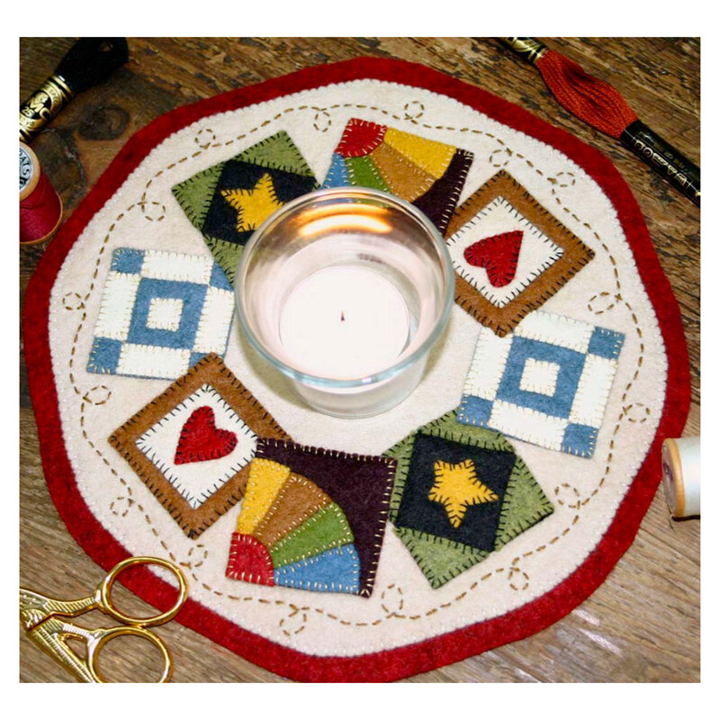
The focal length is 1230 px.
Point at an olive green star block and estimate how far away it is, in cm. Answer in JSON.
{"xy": [511, 513], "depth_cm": 37.4}
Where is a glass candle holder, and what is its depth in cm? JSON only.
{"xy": [346, 297], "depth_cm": 35.9}
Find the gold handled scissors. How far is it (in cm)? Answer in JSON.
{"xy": [101, 599], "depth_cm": 36.8}
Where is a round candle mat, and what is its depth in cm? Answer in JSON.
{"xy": [226, 406], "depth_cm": 38.4}
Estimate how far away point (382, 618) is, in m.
0.370
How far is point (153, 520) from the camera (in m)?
0.378
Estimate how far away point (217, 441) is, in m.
0.382
